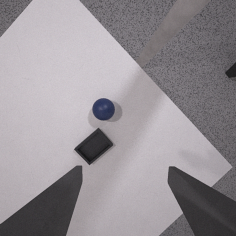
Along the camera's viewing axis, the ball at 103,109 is 34.4 cm out.
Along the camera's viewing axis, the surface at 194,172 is 46.4 cm out.
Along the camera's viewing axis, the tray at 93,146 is 42.2 cm out.
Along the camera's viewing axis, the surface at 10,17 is 110.3 cm out.
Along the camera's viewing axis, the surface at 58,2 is 36.0 cm out.
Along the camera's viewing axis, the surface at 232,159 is 144.6 cm out.
